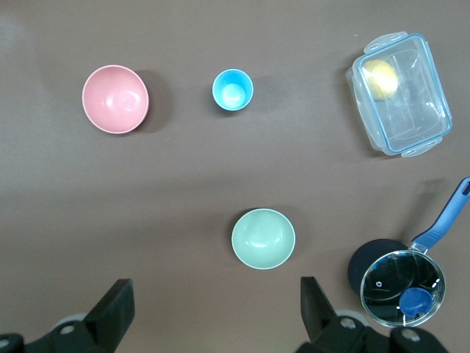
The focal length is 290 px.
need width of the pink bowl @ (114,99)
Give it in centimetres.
Approx. 13.5 centimetres.

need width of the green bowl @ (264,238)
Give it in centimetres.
Approx. 13.9 centimetres.

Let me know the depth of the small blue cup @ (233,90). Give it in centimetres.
Approx. 60.7 centimetres.

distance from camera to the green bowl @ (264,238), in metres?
Approx. 0.655 metres.

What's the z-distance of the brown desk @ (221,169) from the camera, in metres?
Approx. 0.639 metres.

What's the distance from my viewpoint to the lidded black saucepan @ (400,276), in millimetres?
Approx. 611 millimetres.

